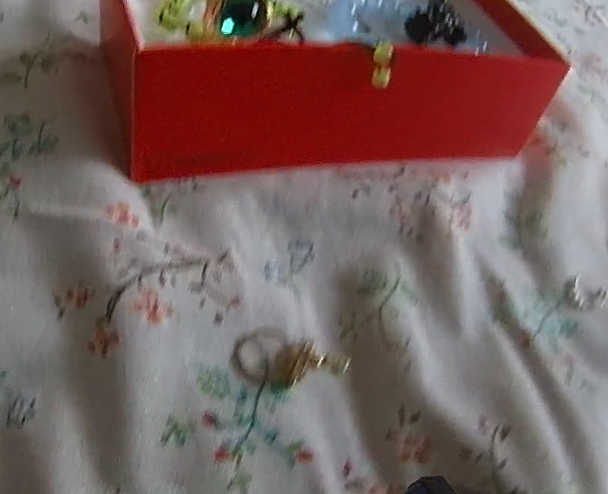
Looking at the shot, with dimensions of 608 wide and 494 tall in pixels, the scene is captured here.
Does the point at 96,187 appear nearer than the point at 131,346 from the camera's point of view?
No

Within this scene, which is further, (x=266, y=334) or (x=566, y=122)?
(x=566, y=122)

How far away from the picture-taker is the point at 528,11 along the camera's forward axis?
0.364m

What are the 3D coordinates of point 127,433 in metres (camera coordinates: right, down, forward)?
(-0.046, 0.049, 0.140)

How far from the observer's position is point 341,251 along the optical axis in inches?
7.88

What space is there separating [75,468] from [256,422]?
0.169 ft

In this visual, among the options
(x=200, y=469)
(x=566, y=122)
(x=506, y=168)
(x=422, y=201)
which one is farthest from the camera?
(x=566, y=122)

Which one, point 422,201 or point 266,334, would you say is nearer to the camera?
point 266,334

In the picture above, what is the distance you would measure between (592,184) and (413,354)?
0.491 ft

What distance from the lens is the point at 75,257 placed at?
0.166m

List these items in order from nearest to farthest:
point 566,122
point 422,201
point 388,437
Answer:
point 388,437, point 422,201, point 566,122

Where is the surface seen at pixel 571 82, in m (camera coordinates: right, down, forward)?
(0.167, -0.102, 0.313)

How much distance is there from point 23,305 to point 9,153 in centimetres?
6.3

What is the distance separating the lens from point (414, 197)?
0.717 ft

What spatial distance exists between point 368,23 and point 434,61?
4.5cm

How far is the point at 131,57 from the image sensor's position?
0.163 metres

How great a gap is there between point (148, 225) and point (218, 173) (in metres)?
0.036

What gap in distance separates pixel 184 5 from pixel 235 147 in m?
0.064

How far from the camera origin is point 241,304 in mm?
175

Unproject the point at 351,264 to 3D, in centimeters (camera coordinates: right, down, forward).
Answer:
(1.7, 0.6, 19.8)

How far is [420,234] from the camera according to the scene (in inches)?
8.31

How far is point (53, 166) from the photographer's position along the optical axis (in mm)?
183

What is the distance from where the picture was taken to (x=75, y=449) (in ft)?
0.440
